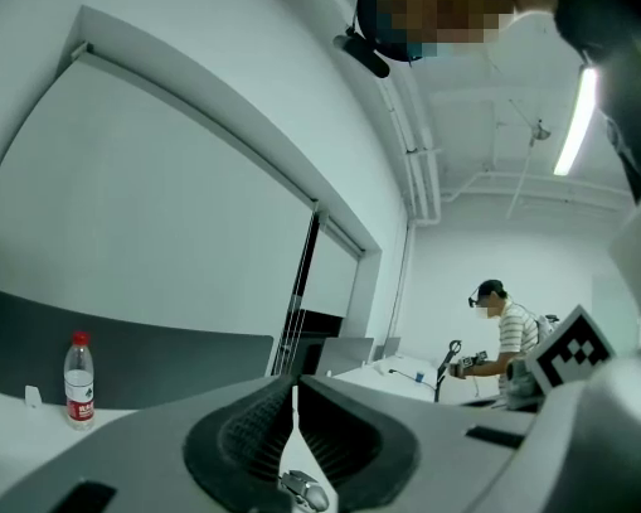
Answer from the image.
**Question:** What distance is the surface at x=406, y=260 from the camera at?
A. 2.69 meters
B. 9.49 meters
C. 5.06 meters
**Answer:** A

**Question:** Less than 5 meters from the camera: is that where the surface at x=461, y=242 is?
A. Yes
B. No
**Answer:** A

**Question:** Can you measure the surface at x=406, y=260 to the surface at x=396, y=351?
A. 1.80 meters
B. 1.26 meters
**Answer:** B

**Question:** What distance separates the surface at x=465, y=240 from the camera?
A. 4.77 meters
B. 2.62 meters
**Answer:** B

